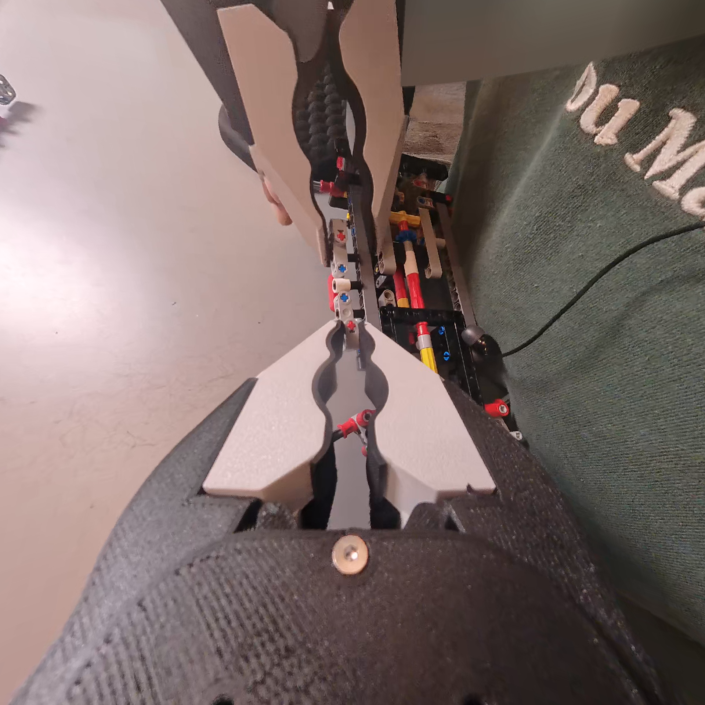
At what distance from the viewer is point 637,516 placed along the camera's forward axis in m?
0.110

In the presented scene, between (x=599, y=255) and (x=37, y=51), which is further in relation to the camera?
(x=37, y=51)

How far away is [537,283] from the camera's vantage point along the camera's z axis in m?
0.136

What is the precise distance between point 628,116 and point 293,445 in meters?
0.149

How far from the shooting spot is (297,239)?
24.2 cm

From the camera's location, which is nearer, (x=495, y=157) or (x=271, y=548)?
(x=271, y=548)

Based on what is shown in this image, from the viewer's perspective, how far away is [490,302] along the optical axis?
16.8 cm

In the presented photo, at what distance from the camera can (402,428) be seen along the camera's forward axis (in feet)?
0.258

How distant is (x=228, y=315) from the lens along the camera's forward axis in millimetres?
207

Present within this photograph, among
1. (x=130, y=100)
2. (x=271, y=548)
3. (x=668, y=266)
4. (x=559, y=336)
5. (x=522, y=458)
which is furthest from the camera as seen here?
(x=130, y=100)

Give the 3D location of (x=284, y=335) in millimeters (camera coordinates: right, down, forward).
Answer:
(-48, -12, 208)

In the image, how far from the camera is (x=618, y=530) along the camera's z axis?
0.118 meters

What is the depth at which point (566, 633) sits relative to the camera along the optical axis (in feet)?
0.137

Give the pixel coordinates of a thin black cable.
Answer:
(571,304)

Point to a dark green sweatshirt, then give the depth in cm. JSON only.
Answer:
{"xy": [591, 343], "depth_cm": 11.7}

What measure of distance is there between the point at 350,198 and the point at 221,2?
9.7cm

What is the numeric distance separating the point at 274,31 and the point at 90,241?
19.1 centimetres

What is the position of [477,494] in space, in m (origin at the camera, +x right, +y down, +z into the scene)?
(0.027, 0.031, 0.064)

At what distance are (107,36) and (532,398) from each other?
504 millimetres
